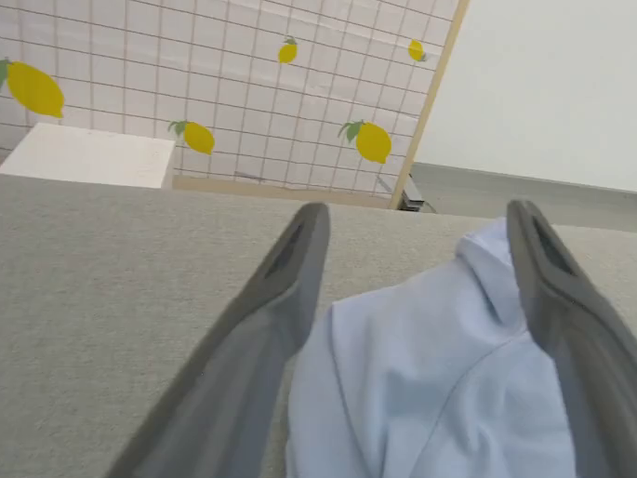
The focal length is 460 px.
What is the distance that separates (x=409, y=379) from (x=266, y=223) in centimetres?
22.3

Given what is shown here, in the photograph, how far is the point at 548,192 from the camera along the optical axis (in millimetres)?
1394

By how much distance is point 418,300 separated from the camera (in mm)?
221

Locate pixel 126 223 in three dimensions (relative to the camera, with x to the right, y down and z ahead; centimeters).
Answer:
(-13.7, -1.3, 35.9)

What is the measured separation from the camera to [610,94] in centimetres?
112.4

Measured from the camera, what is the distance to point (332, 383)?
230 millimetres

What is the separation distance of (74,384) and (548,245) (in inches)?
9.64

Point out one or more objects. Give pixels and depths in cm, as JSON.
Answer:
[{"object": "garment", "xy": [426, 396], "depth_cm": 19.6}, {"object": "lemon-patterned tiled panel", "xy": [119, 23], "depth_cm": 74.2}]

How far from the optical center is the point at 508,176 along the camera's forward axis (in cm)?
128.4

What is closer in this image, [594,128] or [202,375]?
[202,375]

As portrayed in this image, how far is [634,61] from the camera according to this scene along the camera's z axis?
1067 mm

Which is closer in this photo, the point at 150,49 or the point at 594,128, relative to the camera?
the point at 150,49

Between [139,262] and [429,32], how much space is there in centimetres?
68.8

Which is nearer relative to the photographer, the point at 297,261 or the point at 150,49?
the point at 297,261

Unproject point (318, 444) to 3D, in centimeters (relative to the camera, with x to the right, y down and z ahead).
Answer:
(0.1, 8.9, 21.2)

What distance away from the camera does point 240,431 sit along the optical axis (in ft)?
0.23

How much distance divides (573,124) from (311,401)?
49.78 inches

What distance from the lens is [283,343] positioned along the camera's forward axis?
0.08 meters
